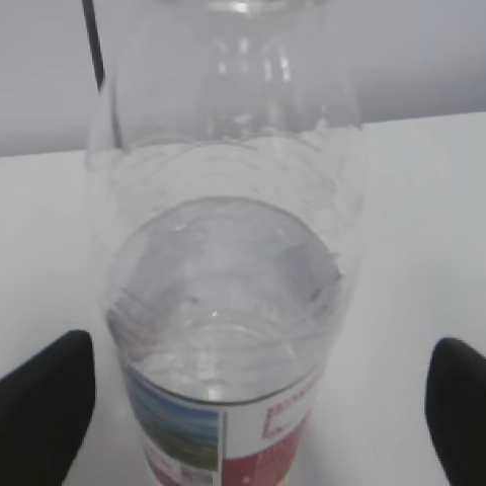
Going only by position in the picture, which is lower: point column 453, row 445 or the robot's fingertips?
point column 453, row 445
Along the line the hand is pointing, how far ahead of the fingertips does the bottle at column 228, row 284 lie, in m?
0.156
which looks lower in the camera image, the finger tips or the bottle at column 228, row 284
the finger tips
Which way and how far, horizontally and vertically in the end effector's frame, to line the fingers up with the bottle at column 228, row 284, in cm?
2.0 left; 6.2 down
